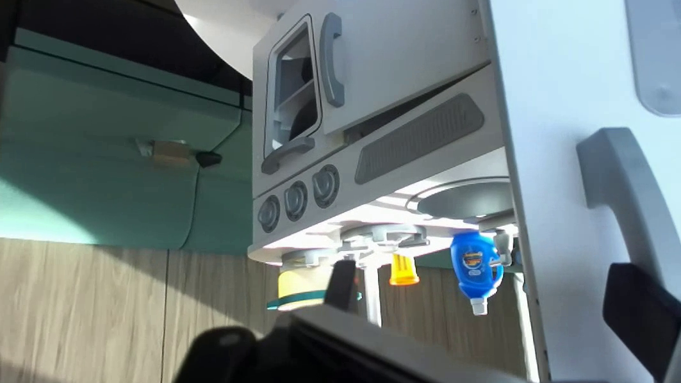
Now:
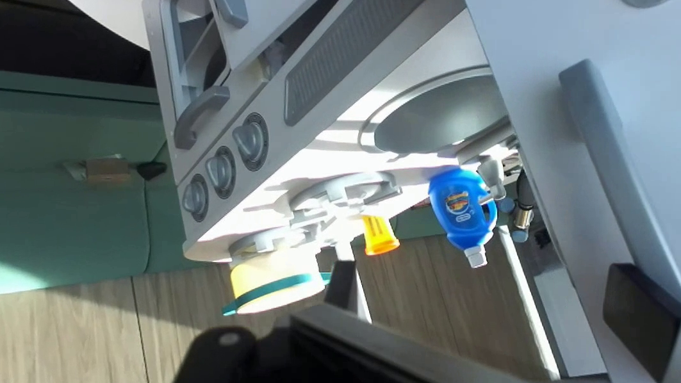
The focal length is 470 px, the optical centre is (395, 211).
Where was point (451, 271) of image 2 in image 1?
[460, 305]
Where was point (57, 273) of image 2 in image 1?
[107, 233]
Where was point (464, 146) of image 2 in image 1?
[485, 219]
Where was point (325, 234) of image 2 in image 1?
[361, 261]
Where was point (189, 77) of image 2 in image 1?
[281, 115]
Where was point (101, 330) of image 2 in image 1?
[133, 292]
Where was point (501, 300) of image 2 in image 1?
[504, 343]
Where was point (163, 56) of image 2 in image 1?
[263, 94]
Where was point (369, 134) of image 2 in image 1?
[415, 203]
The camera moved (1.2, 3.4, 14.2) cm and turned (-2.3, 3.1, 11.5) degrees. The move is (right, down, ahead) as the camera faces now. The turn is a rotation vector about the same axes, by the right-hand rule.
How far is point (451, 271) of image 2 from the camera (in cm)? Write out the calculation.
In image 1: (460, 305)
Lens distortion: small
With the camera's turn undone = (460, 305) rotated by (2.3, -3.1, -11.5) degrees = (449, 273)
Shift in x = 449 - 451 = -2 px, too small to triangulate
Depth ≈ 358.2 cm
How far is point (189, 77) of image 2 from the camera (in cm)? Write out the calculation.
In image 1: (281, 115)
Lens distortion: small
With the camera's turn undone = (281, 115) rotated by (2.3, -3.1, -11.5) degrees = (234, 122)
Shift in x = 234 - 189 = 45 px
Pixels from centre = 234 - 395 = -161 px
Depth = (focal length × move right - pixels from centre × move ahead) / shift = (470 × 1.2 - (-161) × 14.2) / 45 = (564 - (-2286.2)) / 45 = 2850.2 / 45 = 63.3 cm
